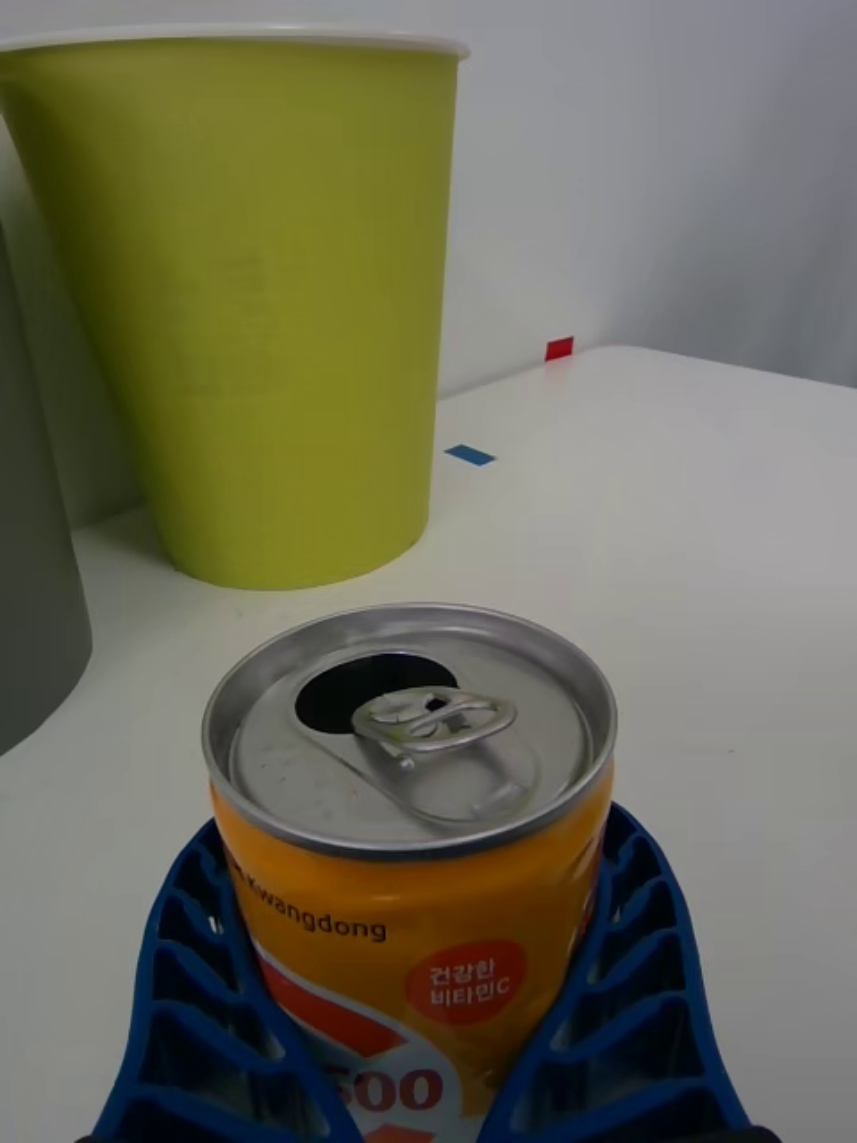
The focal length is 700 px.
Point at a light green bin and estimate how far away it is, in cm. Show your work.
Pixel: (259, 302)
Edges: (214, 583), (232, 35)
Apparent size = √((232 - 214)² + (583 - 35)²) = 548 px
True size ≈ 23.6 cm
Depth = focal length · true size / apparent size = 700 · 23.6 / 548 = 30.1 cm
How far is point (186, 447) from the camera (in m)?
0.33
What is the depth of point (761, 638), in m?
0.32
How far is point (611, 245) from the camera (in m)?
0.67
